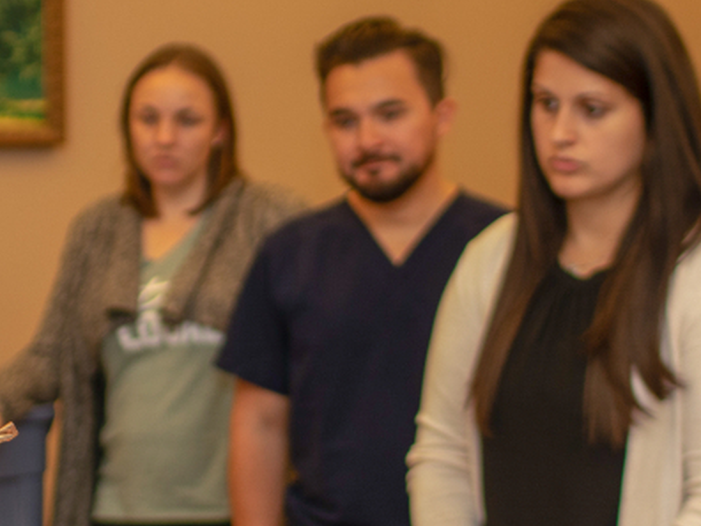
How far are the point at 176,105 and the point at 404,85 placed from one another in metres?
0.52

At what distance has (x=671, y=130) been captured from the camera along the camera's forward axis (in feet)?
5.64

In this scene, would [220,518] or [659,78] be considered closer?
[659,78]

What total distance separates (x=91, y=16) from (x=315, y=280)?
155 cm

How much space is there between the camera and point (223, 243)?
8.31 feet

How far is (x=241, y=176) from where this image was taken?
8.80 feet

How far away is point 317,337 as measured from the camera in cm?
212

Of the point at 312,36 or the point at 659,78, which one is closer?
the point at 659,78

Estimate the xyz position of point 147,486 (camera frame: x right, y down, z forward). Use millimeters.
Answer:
(-349, 384, 2449)

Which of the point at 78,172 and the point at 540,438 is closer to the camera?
the point at 540,438

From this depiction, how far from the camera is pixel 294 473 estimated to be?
88.8 inches

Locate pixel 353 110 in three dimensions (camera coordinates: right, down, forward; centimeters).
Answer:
(0, -24, 222)

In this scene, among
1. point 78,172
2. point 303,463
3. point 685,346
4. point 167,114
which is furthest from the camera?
point 78,172

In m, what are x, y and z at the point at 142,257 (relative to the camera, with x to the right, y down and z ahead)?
(-0.38, -0.01, 2.56)

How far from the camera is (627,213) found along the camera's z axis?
1.79 m

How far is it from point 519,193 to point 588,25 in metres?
0.25

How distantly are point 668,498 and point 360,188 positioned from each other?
2.42 ft

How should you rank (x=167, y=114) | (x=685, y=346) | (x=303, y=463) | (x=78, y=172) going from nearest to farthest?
(x=685, y=346) < (x=303, y=463) < (x=167, y=114) < (x=78, y=172)

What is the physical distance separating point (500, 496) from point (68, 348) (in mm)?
1091

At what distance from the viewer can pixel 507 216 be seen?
6.61 ft

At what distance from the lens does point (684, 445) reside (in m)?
1.67

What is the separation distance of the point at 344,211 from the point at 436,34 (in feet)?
6.29

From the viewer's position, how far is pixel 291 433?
2.19 metres
